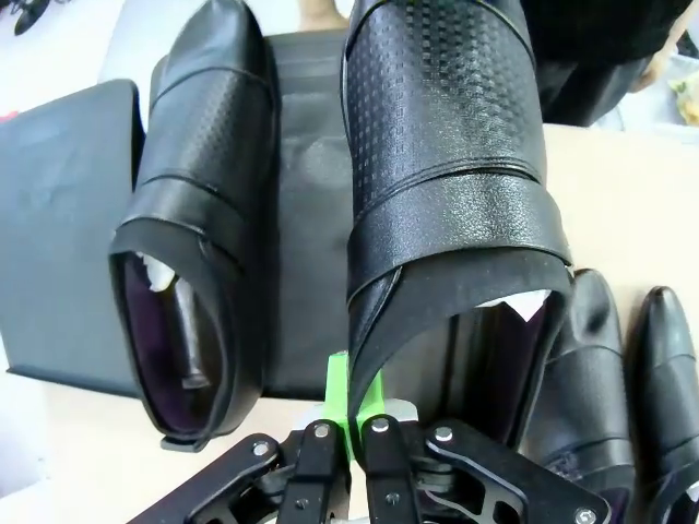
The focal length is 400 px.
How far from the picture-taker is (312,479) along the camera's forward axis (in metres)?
0.085

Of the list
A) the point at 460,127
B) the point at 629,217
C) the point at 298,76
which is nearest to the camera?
the point at 460,127

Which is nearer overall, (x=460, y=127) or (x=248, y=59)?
(x=460, y=127)

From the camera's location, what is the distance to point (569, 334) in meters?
0.281

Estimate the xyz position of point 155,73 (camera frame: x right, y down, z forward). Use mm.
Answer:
(-142, -142, 238)

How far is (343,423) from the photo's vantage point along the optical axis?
0.111m

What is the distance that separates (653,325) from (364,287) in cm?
31.4

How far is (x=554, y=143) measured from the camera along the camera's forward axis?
1.075 feet

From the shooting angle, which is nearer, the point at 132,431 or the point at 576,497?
the point at 576,497

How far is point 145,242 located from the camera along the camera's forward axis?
0.158 m

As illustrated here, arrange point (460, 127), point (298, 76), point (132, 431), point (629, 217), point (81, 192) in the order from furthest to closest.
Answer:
point (132, 431) → point (629, 217) → point (81, 192) → point (298, 76) → point (460, 127)

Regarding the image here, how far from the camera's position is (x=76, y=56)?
1490mm

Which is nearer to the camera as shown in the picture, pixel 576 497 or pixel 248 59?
pixel 576 497

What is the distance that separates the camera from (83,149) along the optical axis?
0.819ft

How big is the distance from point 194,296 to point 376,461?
18.1 centimetres

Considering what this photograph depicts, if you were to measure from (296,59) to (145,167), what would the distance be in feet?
0.383

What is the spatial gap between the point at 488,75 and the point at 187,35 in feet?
0.655

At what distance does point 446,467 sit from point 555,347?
238mm

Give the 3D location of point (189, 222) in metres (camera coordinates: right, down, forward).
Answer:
(-0.073, -0.021, 0.167)

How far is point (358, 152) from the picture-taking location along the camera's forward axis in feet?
0.385

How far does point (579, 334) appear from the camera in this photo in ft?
0.912

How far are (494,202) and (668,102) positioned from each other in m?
1.794

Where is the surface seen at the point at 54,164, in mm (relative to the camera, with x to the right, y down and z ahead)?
(-247, -87, 254)
